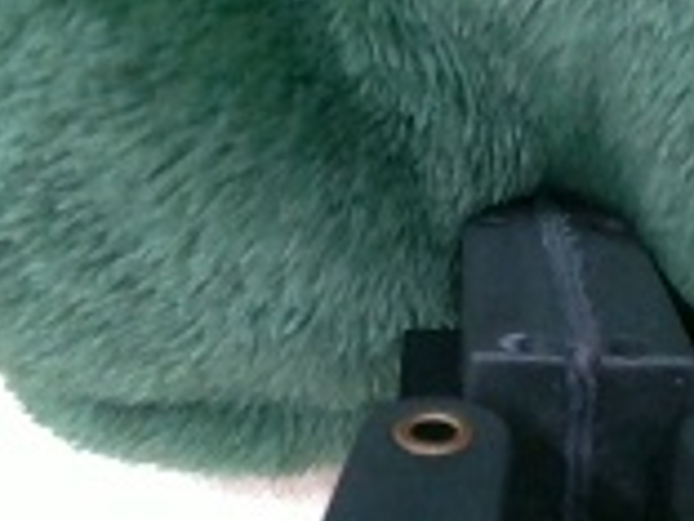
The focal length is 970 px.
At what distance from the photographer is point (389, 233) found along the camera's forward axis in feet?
0.290

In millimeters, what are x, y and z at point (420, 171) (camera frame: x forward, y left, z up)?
(87, -7, 8)

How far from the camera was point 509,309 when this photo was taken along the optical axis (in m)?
0.078

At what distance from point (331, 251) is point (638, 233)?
28 mm

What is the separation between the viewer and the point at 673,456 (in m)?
0.070

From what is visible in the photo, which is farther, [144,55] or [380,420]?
[144,55]

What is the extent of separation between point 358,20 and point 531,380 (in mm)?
33

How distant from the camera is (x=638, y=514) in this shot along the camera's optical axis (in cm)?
7.6

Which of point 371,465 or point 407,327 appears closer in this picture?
point 371,465

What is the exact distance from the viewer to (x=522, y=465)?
76mm

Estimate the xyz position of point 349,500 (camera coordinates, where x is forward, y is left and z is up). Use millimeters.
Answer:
(64, 0, -16)

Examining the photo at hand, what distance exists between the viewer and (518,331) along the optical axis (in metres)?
0.076

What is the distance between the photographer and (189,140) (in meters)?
0.088

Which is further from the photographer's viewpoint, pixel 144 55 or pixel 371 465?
pixel 144 55

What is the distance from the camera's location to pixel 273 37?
81 mm

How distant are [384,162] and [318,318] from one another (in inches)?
0.61

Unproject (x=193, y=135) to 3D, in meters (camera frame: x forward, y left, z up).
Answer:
(0.090, 0.014, 0.012)

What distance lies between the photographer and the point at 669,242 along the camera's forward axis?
81mm

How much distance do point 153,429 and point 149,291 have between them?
2.6 centimetres

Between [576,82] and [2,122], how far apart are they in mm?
47
